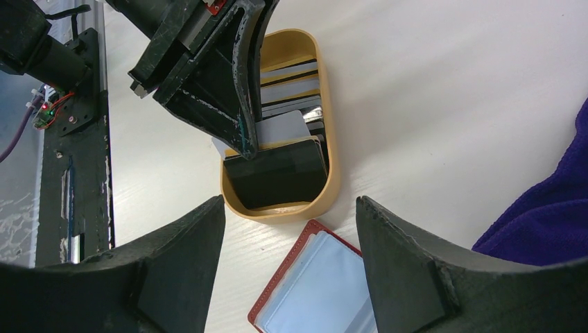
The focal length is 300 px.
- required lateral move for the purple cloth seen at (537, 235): Right.
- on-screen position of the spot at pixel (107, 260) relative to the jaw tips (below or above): Below.
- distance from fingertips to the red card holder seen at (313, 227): 12.3 centimeters.
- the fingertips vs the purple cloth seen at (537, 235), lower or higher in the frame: Higher.
